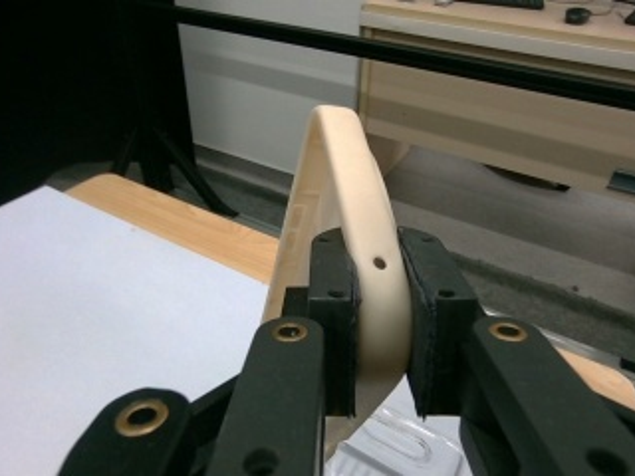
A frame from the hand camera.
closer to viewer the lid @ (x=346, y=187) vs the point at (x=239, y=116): the lid @ (x=346, y=187)
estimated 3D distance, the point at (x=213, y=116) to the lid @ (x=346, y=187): 1.85 metres
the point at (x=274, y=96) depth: 1.62 metres
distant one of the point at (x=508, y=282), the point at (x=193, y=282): the point at (x=508, y=282)
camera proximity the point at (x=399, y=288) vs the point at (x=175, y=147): the point at (x=399, y=288)
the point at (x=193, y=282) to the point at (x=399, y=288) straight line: 0.45 metres
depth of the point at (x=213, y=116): 1.84 metres
